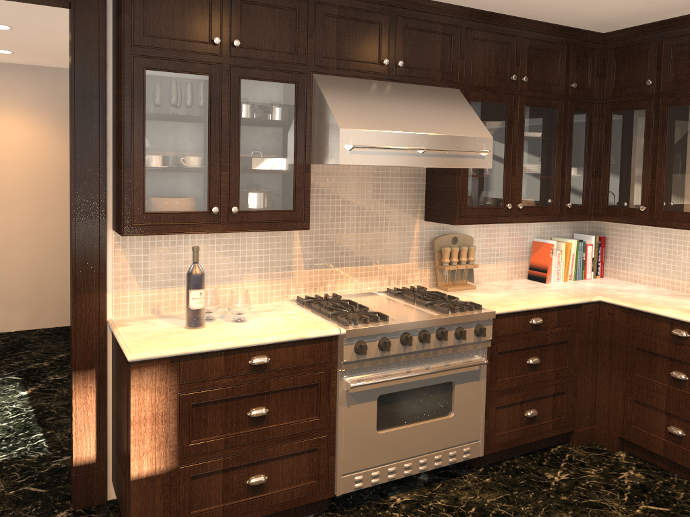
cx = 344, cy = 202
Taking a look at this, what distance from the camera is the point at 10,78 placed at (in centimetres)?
567

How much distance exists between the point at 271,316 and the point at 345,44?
144cm

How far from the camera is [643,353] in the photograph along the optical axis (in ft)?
11.2

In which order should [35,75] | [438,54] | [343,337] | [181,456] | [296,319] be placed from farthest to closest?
[35,75]
[438,54]
[296,319]
[343,337]
[181,456]

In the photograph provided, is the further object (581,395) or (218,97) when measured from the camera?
(581,395)

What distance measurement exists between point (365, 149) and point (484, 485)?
1887mm

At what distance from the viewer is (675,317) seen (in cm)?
321

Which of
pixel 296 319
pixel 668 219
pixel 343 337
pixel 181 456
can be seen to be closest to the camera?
pixel 181 456

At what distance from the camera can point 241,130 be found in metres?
2.83

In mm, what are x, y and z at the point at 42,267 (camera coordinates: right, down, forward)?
(-3001, 647, 5894)

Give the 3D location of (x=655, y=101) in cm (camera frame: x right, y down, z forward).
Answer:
(190, -62, 365)

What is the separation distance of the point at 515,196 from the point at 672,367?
1.27 m

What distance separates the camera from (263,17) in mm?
2849

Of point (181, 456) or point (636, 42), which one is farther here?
point (636, 42)

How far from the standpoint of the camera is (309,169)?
3004 millimetres

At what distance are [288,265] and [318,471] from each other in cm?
106

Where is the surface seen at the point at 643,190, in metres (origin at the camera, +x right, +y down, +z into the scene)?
(1.87, -0.07, 3.73)

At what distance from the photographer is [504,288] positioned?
3817 mm

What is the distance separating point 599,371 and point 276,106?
2.54 m

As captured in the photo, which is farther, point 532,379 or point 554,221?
point 554,221

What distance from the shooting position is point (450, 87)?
3398 millimetres

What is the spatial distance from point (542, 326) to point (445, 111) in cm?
137

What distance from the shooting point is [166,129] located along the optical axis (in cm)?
266
